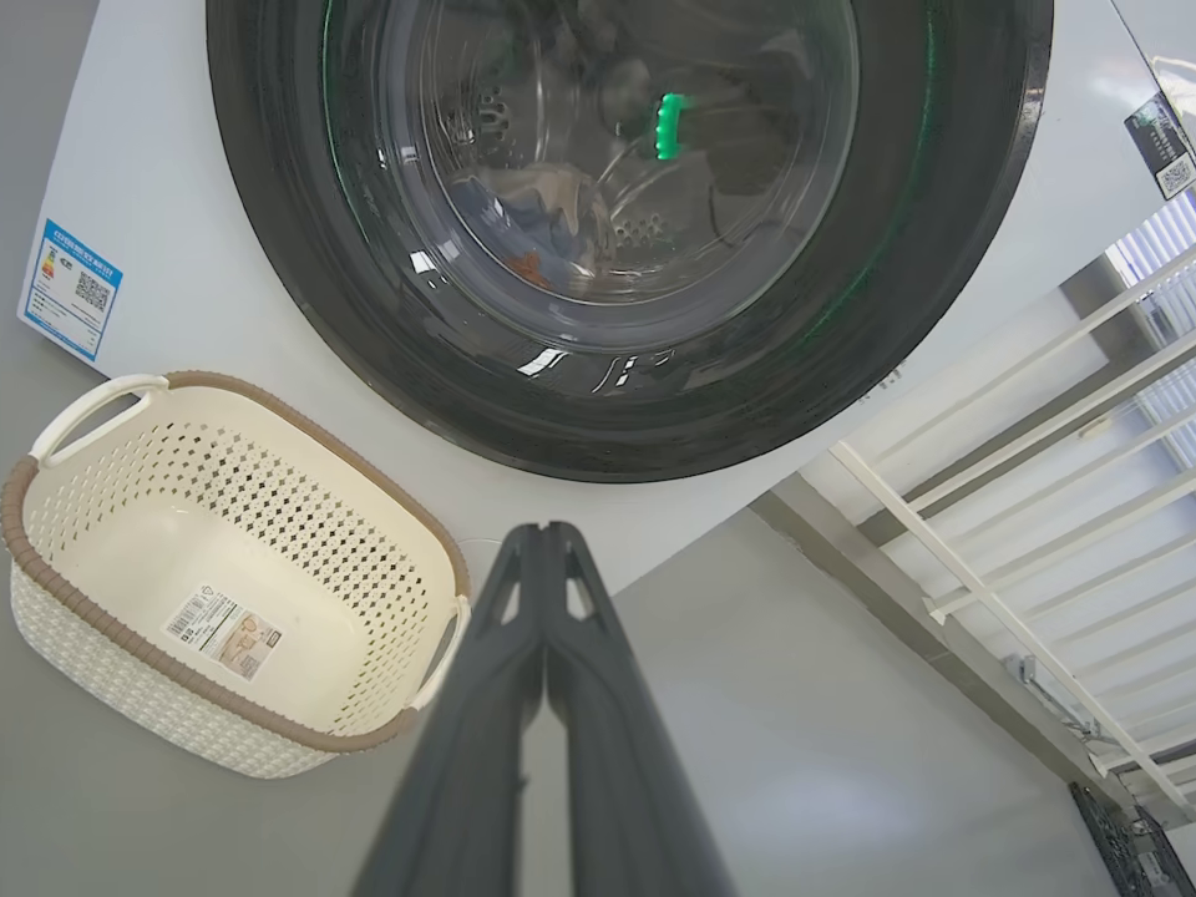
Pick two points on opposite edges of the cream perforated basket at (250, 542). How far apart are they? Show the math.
Real size ≈ 23.0 cm
Opposite edges: (129, 717), (327, 433)
Size in pixels = sqrt((327 - 129)^2 + (717 - 433)^2) = 346 px
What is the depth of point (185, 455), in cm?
48.7
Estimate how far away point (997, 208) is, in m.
0.326
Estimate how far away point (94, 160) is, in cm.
40.9
